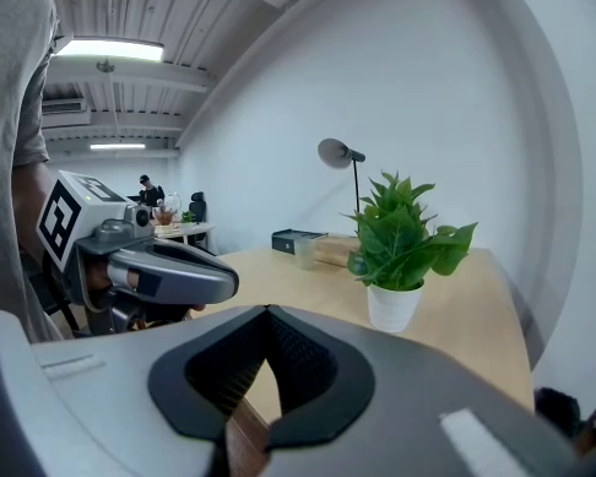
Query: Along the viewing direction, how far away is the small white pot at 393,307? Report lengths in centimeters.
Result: 29.9
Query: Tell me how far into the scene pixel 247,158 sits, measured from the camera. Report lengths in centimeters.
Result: 179.6
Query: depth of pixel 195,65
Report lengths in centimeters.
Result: 162.6
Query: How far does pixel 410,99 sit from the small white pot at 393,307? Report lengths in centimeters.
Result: 100.6
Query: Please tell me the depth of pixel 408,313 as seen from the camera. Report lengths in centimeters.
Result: 31.0
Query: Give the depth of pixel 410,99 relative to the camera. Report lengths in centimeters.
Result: 73.7
